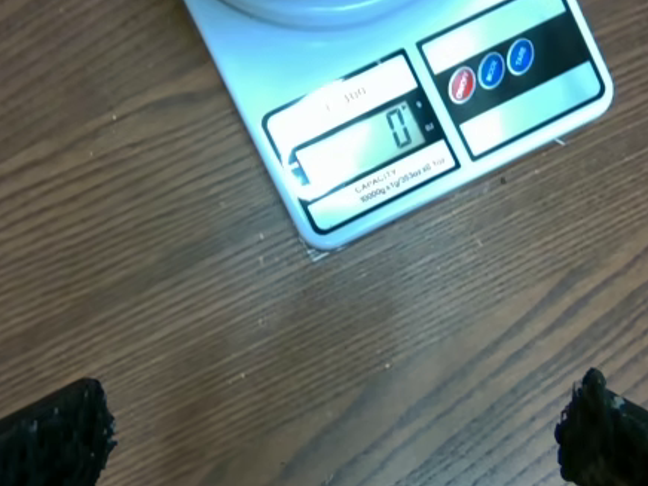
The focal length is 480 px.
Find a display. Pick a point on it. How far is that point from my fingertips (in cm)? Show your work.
Where the fingertips would meet: pixel (341, 408), depth: about 9.5 cm
Display: pixel (360, 147), depth: about 20.3 cm
Forward = object depth - fingertip depth = 20.3 - 9.5 = 10.8 cm
Right of the fingertips: about 0.7 cm
Down from the fingertips: about -7.1 cm
Distance = sqrt(forward^2 + right^2 + down^2) = sqrt(10.8^2 + 0.7^2 + (-7.1)^2) = 12.9 cm
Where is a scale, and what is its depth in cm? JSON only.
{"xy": [409, 73], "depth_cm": 20.4}
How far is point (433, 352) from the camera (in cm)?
21.4
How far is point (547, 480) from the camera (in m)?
0.21
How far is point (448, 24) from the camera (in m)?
0.20
